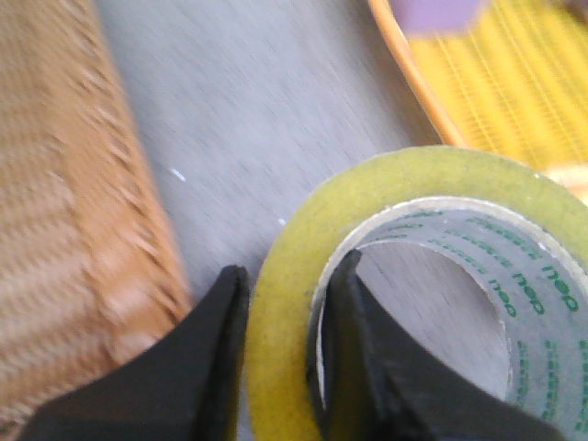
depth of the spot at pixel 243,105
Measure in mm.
About 312 mm.

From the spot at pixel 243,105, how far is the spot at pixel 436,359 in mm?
About 255 mm.

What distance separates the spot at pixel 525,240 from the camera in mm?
About 133 mm.

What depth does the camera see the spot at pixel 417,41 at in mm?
About 358 mm.

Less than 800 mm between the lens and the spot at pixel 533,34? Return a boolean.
True

